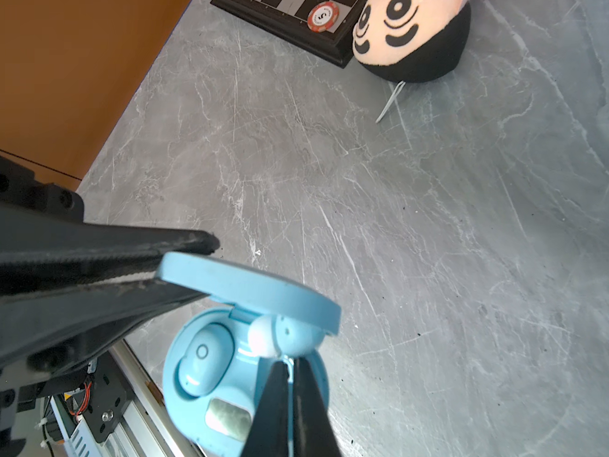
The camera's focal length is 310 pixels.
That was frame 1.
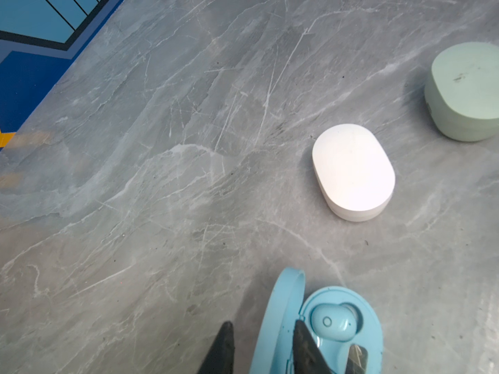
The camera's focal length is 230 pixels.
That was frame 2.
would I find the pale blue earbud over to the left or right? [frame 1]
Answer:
Left.
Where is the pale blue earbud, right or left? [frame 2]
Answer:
Right.
